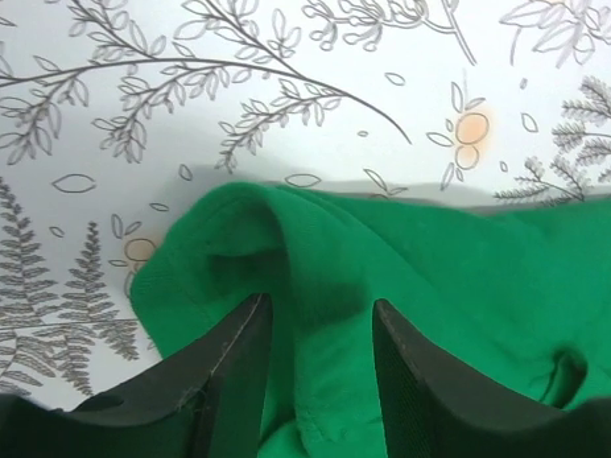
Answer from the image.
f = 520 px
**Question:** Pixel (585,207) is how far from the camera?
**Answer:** 0.201 metres

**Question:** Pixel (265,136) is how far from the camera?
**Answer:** 0.158 metres

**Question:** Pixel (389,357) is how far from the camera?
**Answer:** 0.109 metres

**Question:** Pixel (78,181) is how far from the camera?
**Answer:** 0.146 metres

